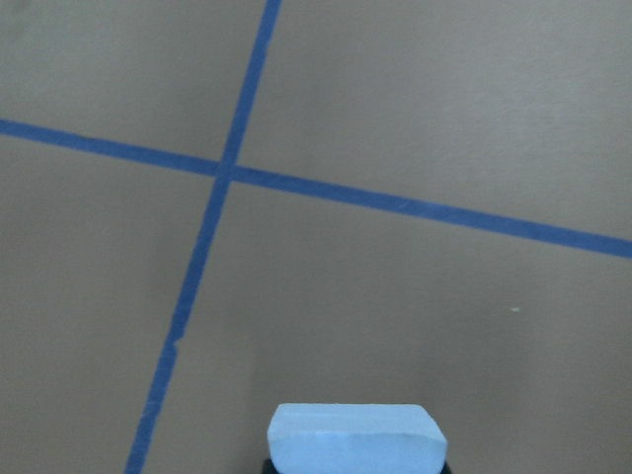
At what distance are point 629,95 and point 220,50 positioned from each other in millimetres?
275

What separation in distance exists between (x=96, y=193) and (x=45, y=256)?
0.053 metres

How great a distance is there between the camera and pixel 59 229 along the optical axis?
0.999 feet

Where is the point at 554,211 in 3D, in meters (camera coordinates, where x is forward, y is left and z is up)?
(0.286, -0.150, 0.015)

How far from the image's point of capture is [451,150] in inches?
11.90

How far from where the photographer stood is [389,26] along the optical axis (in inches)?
12.65

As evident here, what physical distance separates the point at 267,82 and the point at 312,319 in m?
0.166

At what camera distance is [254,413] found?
0.913ft

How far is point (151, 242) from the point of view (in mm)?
301

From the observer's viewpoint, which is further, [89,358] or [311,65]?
[311,65]

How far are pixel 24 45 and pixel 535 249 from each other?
0.382 metres

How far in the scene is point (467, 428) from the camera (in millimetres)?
267

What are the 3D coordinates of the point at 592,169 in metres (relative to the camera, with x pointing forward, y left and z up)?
(0.289, -0.176, 0.042)

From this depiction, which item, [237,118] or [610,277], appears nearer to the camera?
[610,277]

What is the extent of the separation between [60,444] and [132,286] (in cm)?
10.4

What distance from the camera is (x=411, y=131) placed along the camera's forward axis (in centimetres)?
30.7

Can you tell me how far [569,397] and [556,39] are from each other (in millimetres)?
230

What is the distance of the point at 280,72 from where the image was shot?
1.050 feet

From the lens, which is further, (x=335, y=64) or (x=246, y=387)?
(x=335, y=64)

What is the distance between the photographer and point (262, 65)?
321mm

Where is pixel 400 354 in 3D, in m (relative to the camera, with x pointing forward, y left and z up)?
(0.279, -0.052, -0.073)
